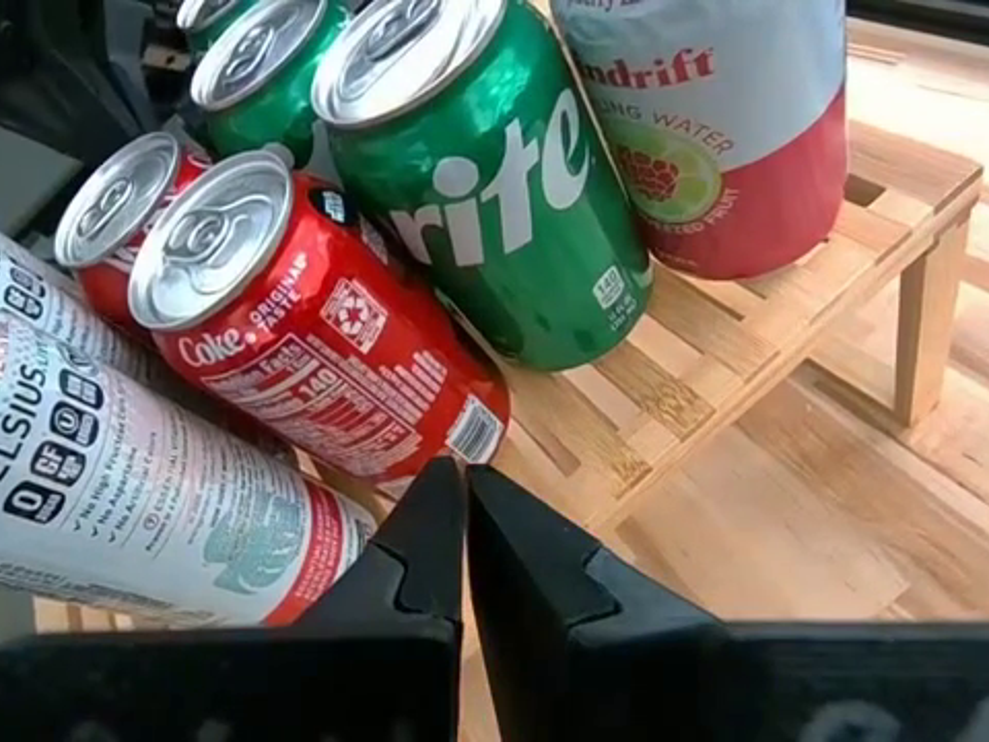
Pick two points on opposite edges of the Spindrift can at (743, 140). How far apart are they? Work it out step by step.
Real size: about 6.6 cm
Endpoints: (608, 140), (845, 140)
Apparent size = 845 - 608 = 237 px
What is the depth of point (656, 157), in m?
0.182
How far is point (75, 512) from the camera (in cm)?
14.1
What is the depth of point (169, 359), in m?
0.166
